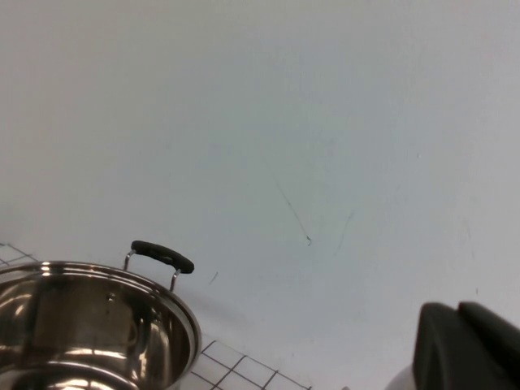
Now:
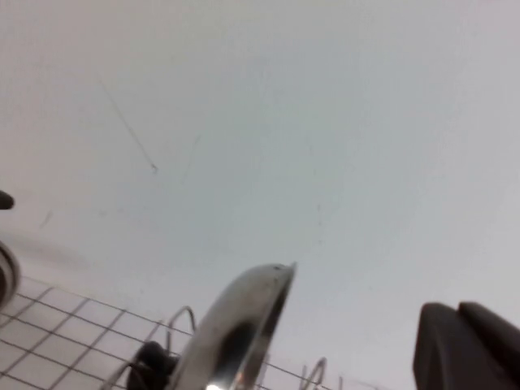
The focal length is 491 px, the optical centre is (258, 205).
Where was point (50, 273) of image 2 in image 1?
[214, 328]
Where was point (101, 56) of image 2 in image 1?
[272, 141]
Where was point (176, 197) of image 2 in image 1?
[331, 268]
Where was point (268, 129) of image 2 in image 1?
[427, 209]
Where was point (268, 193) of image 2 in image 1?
[425, 272]
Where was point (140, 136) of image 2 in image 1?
[300, 211]
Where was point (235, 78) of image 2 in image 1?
[394, 160]
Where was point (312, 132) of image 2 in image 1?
[474, 214]
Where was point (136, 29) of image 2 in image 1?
[304, 118]
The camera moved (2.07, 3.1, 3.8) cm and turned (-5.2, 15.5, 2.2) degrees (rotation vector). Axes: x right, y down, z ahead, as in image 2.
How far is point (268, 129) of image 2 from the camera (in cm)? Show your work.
In image 1: (427, 209)
Lens distortion: small
Corrected for the turn = (427, 209) rotated by (5.2, -15.5, -2.2) degrees = (287, 161)
Shift in y = 161 − 129 = 32 px
Pixels from centre = 161 − 205 = -44 px
Depth = (focal length × move down − pixels from centre × move ahead) ÷ shift = (491 × 3.1 − (-44) × 3.8) ÷ 32 = (1522.1 − (-167.2)) ÷ 32 = 1689.3 ÷ 32 = 52.8 cm
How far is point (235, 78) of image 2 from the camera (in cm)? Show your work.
In image 1: (394, 160)
Lens distortion: small
Corrected for the turn = (394, 160) rotated by (5.2, -15.5, -2.2) degrees = (256, 114)
Shift in y = 114 − 78 = 36 px
Pixels from centre = 114 − 205 = -91 px
Depth = (focal length × move down − pixels from centre × move ahead) ÷ shift = (491 × 3.1 − (-91) × 3.8) ÷ 36 = (1522.1 − (-345.8)) ÷ 36 = 1867.9 ÷ 36 = 51.9 cm
